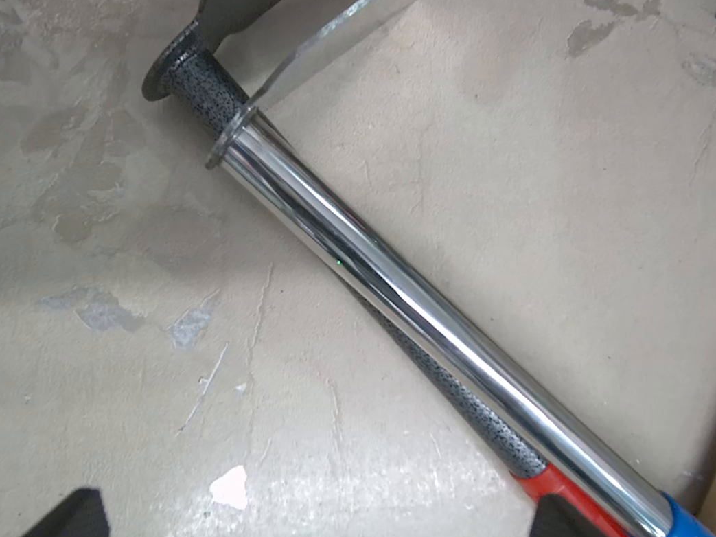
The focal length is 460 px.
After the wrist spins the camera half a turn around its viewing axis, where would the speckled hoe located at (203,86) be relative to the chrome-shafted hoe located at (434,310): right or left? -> Right
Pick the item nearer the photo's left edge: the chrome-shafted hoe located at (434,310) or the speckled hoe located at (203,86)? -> The speckled hoe
